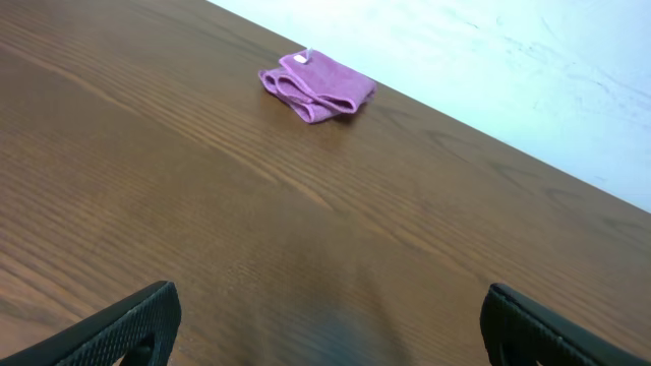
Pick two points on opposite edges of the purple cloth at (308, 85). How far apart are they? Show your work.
Physical size ≈ 11.9 cm
Edges: (276, 68), (356, 110)
Size in pixels = √((356 − 276)² + (110 − 68)²) = 90 px
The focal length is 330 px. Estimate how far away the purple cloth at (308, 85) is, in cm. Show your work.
Depth = focal length × physical size / size in pixels = 330 × 11.9 / 90 = 43.6 cm
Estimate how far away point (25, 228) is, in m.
0.222
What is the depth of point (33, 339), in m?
0.182
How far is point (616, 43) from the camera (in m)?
0.486
